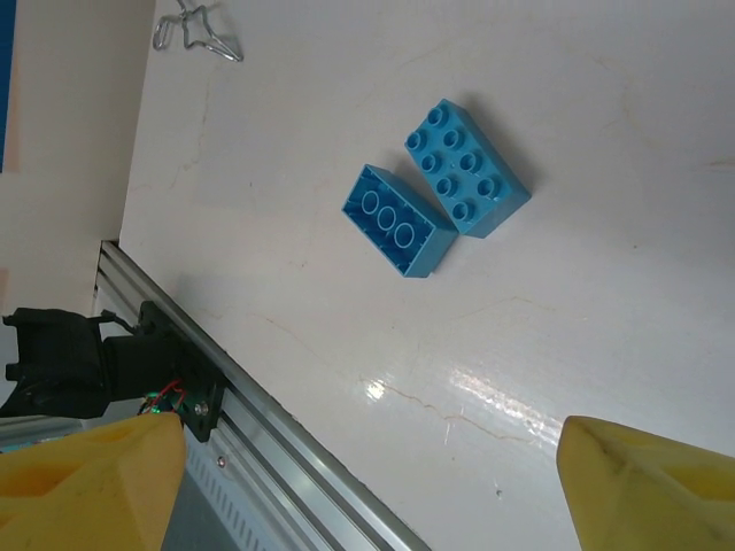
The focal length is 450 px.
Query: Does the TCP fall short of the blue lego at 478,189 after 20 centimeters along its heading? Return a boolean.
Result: false
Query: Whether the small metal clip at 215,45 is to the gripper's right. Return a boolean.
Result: false
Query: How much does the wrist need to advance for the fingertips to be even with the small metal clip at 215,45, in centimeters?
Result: About 40.8 centimeters, forward only.
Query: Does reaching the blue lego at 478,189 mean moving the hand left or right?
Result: Hmm, right.
